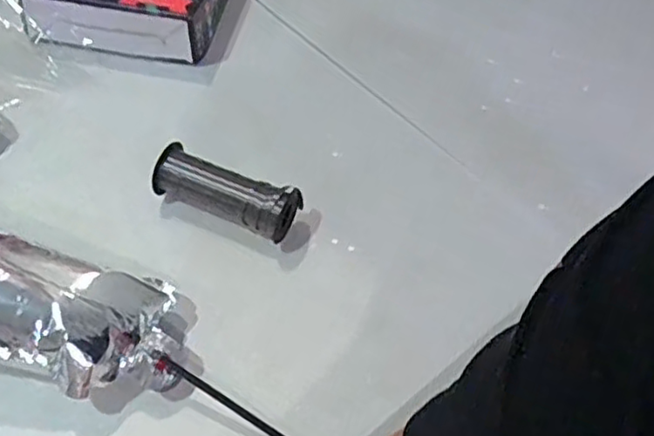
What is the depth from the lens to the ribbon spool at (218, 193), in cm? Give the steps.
Edges: (155, 163), (294, 219)
Real size across the line of sight ≈ 12.8 cm
Size in pixels = √((294 - 155)² + (219 - 163)²) = 150 px
Focal length ≈ 650 px
Distance from the camera = focal length × real size / size in pixels = 650 × 12.8 / 150 = 55.5 cm
